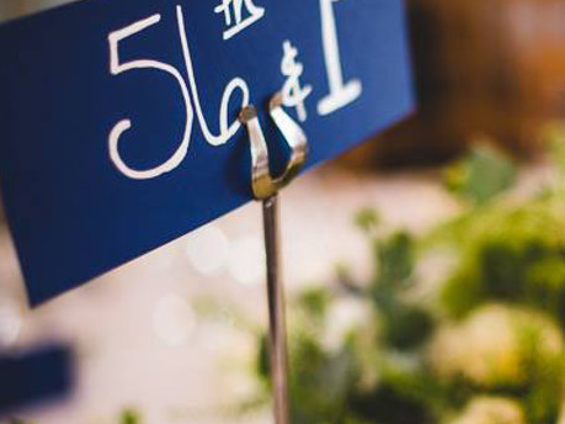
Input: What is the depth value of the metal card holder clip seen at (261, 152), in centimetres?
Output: I'd say 68.0 centimetres.
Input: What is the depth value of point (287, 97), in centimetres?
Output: I'd say 70.3 centimetres.
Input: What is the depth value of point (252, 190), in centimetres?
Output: I'd say 68.4 centimetres.
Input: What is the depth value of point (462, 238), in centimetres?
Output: I'd say 90.4 centimetres.
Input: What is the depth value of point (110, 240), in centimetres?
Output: I'd say 64.6 centimetres.
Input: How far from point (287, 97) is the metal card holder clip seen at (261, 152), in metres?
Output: Around 0.033 metres.
